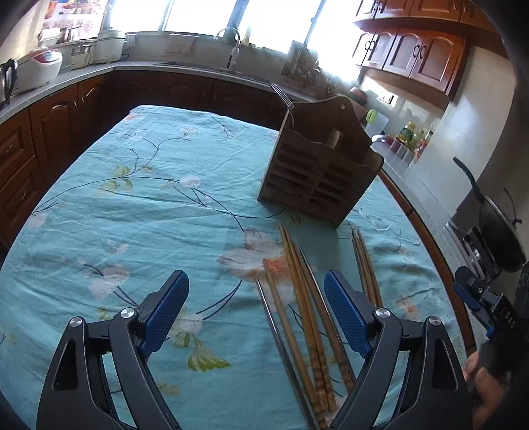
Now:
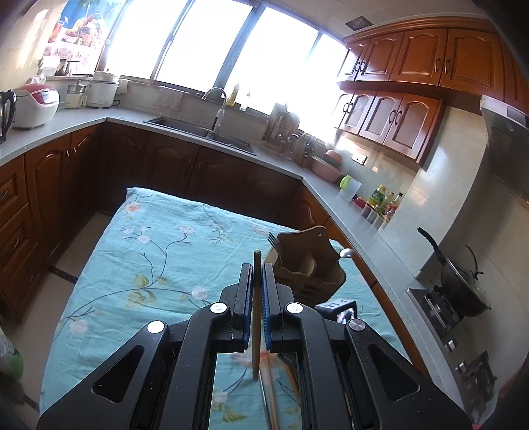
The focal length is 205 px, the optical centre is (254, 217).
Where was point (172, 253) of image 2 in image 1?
[166, 147]
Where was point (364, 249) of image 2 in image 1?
[397, 174]
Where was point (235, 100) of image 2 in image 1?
[250, 40]
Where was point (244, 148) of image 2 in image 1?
[262, 81]
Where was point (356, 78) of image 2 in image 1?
[375, 16]
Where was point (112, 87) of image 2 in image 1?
[118, 41]
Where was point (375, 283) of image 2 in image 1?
[412, 211]
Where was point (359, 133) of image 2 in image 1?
[384, 68]
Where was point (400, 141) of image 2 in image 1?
[427, 74]
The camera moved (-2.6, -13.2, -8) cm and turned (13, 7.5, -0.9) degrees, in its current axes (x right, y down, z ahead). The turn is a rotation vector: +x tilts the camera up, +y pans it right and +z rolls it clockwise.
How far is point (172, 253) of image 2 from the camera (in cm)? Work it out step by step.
In image 1: (166, 147)
Lens distortion: too large to triangulate
Depth by eye ≈ 40.7 cm
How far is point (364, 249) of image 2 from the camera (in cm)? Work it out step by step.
In image 1: (397, 174)
Lens distortion: too large to triangulate
Depth by eye ≈ 71.3 cm
